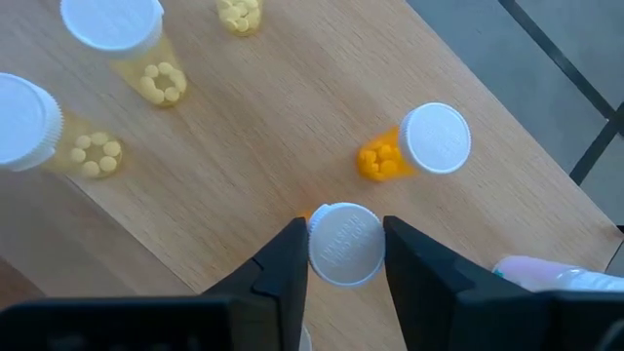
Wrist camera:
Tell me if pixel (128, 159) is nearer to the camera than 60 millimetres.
No

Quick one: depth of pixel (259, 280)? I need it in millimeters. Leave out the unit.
63

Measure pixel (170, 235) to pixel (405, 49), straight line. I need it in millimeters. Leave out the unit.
161

